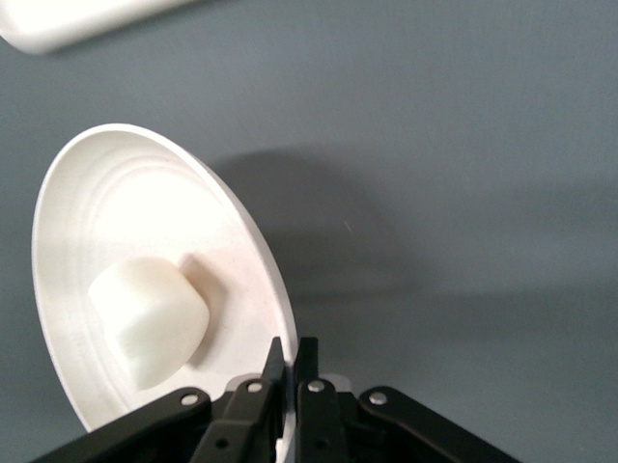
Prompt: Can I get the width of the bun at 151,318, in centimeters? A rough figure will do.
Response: Approx. 5 cm

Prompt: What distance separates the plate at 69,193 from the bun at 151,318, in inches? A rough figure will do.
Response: Approx. 3 in

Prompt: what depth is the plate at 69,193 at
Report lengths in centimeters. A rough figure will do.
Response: Approx. 19 cm

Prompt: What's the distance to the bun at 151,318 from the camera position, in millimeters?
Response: Approx. 182 mm

